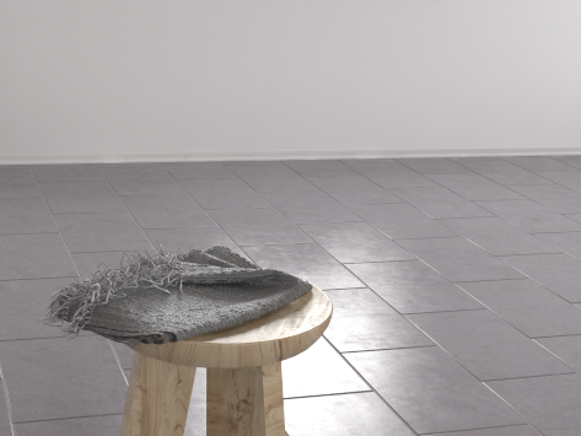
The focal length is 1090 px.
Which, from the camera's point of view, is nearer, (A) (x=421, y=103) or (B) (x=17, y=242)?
(B) (x=17, y=242)

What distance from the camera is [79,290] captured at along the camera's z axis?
77.9 inches

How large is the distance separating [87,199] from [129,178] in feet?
1.35

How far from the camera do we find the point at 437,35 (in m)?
5.50

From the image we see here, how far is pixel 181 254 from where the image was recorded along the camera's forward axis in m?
2.23

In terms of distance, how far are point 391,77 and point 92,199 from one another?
1781 mm

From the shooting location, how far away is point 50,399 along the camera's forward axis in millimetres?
2659

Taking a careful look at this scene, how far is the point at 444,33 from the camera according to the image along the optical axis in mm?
5512

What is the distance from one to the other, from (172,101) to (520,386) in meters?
2.71

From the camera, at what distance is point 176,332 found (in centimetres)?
180

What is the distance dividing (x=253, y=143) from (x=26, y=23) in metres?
1.23

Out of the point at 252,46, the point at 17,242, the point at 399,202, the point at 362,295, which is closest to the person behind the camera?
the point at 362,295

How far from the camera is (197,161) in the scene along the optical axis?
5258 mm

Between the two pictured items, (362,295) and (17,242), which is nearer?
(362,295)

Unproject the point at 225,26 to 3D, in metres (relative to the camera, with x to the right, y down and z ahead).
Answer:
(-0.31, -0.91, 5.13)

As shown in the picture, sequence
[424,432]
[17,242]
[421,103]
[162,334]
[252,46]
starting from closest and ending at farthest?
1. [162,334]
2. [424,432]
3. [17,242]
4. [252,46]
5. [421,103]

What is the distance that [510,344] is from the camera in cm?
320

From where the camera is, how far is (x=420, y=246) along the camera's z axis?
4107mm

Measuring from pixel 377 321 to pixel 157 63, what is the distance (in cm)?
223

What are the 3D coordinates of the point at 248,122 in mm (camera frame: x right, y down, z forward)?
(-204, -468, 5299)

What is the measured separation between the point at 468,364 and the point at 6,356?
125cm

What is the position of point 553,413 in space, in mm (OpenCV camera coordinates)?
(660, 490, 2764)

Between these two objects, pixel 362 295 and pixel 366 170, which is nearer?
pixel 362 295
